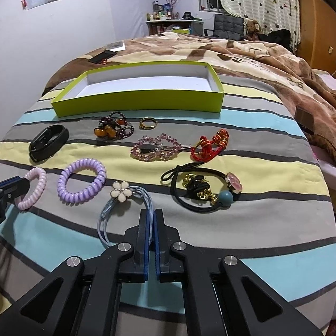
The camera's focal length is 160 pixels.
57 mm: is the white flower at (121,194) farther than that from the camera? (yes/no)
Yes.
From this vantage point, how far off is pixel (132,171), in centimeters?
Around 15.3 cm.
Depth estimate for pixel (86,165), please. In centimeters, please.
Looks like 15.6 cm.
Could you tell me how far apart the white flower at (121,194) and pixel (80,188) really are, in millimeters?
Best guess: 50 mm.
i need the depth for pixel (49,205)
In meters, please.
About 0.127 m from the camera.
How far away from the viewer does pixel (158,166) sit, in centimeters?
Around 15.6 cm.
